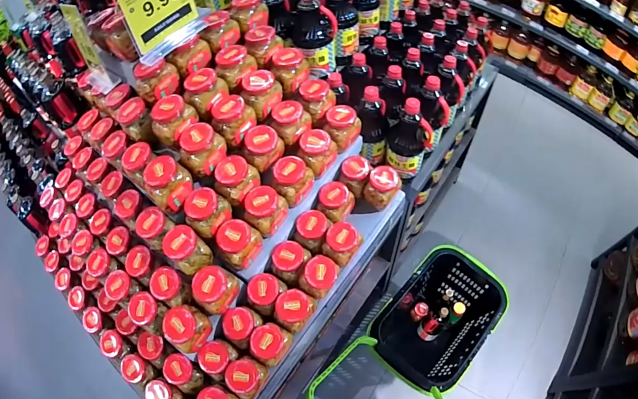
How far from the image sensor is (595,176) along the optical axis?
76.76 inches

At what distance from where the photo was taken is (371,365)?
1.459 meters

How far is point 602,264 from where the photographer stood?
1.456m

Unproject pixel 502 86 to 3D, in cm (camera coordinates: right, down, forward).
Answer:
(143.9, -95.9, 244.2)

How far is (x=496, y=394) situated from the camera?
4.323ft

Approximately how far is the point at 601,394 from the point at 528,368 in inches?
21.38

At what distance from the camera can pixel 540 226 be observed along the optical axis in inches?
69.93

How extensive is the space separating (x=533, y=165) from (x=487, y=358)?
1290 millimetres

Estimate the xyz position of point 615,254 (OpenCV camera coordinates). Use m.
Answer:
(1.587, 0.243, 1.362)

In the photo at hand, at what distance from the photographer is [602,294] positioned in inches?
50.92

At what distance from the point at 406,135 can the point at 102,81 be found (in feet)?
2.415

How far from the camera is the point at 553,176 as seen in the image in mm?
1936

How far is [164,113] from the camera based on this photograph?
1.922 ft

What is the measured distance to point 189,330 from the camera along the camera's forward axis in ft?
1.779

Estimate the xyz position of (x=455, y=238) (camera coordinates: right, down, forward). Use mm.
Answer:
(716, 199, 1739)
